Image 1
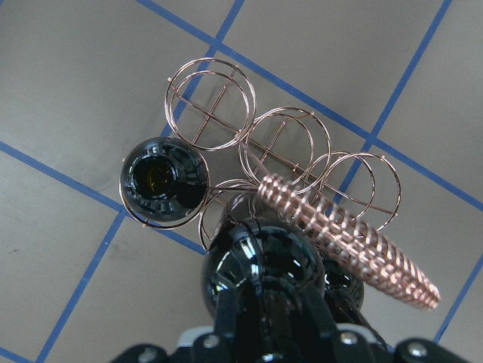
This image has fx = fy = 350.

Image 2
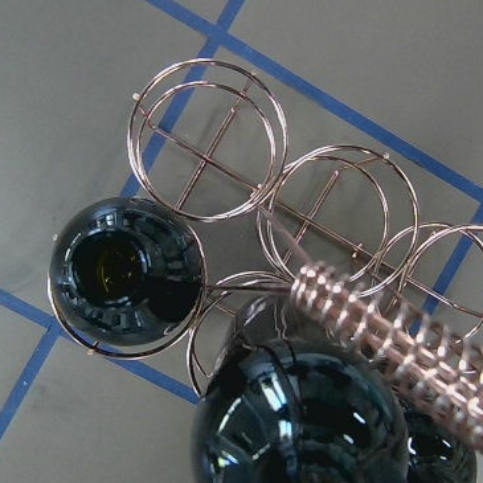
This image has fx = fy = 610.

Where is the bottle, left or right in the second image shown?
Left
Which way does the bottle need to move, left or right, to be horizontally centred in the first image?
Right
